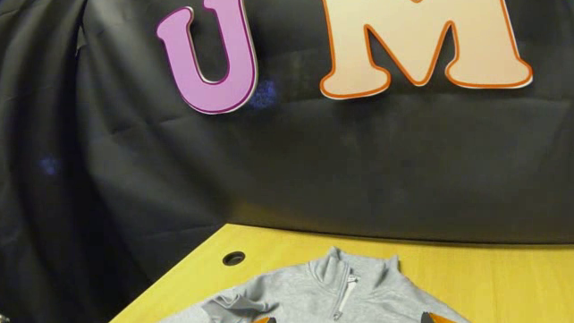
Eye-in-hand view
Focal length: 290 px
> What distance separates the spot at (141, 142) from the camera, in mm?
Depth: 693 mm.
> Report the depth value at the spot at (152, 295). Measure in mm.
Somewhere near 530 mm.
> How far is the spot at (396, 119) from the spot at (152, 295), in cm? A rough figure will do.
The distance is about 65 cm.
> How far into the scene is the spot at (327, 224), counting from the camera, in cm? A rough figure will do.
It's roughly 61 cm from the lens.
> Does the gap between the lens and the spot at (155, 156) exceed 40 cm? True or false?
true
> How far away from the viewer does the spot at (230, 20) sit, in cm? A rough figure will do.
That's 51 cm.
